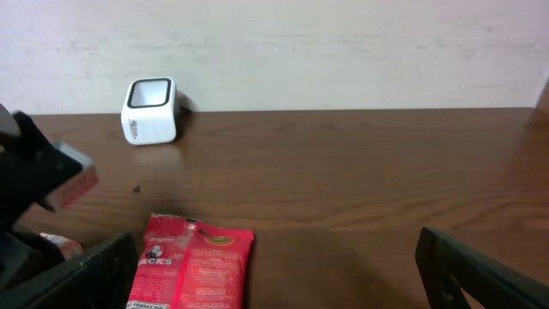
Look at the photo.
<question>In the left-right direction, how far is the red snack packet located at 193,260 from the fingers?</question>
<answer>left by 69 mm</answer>
